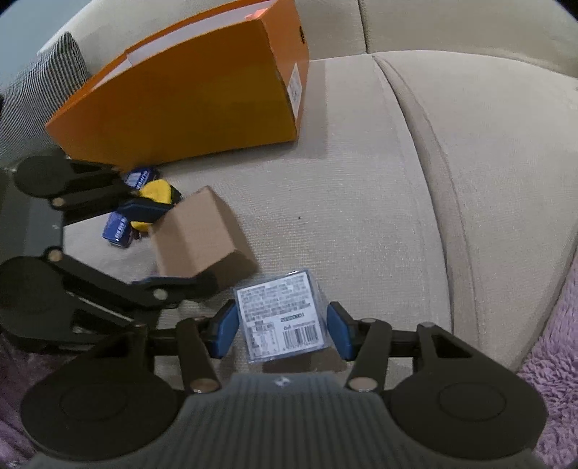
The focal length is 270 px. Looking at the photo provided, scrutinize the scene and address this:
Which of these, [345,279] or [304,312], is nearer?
[304,312]

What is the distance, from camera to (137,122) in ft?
0.66

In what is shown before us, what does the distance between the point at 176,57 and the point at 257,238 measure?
15.1 cm

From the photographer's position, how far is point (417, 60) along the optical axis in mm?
273

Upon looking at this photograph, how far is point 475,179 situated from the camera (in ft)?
0.58

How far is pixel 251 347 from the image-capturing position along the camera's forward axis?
121 mm

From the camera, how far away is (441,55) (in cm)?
27.8

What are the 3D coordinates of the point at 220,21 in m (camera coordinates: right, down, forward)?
(-0.095, -0.303, 0.265)

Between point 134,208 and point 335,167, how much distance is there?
0.16 meters

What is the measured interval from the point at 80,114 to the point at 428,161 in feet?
1.08

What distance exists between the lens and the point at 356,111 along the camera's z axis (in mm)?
238

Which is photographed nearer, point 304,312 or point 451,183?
point 304,312

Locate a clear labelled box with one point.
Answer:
[282,315]

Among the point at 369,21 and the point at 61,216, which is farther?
the point at 369,21

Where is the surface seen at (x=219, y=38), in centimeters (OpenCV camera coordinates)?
(-4.7, -13.5, 13.5)

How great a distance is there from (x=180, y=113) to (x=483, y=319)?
0.28m

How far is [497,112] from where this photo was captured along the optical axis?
0.20 metres

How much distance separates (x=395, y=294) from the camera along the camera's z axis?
0.17m
